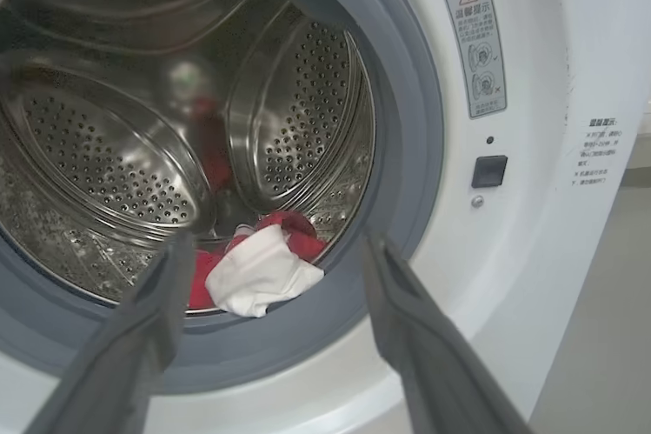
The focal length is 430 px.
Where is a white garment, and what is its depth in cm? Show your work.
Position in the image: (258, 277)
Edges: (239, 243), (277, 301)
Size in the image = √((277 - 239)² + (301 - 243)²) = 69 px
True size ≈ 6.1 cm
Distance = focal length · true size / size in the image = 430 · 6.1 / 69 = 38.0 cm
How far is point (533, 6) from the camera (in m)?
0.24
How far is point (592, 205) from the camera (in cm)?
29.2
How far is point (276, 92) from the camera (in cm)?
56.1
